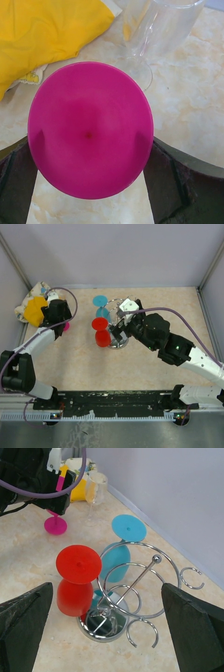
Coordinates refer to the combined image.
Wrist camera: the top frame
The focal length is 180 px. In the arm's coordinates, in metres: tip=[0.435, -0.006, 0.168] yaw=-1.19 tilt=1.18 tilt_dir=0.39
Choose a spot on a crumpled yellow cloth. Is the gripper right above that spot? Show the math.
Crumpled yellow cloth: at (26, 37)
Spot straight below the gripper: (90, 135)
Error right in the image ≈ -0.107 m
Error up in the image ≈ 0.176 m
Image right, in the arm's axes = (cos(yaw), sin(yaw)) = (cos(-1.19), sin(-1.19)) = (0.372, -0.928)
Image up, in the arm's axes = (-sin(yaw), cos(yaw)) = (0.928, 0.372)
Move = error right × image right + error up × image up = -0.107 × (0.372, -0.928) + 0.176 × (0.928, 0.372) = (0.124, 0.165) m
Target = tip + move = (0.435, -0.006) + (0.124, 0.165) = (0.559, 0.159) m
Distance to move = √(0.124² + 0.165²) = 0.206 m
Lined up (within 0.02 m)? 0.206 ≥ 0.02, so no
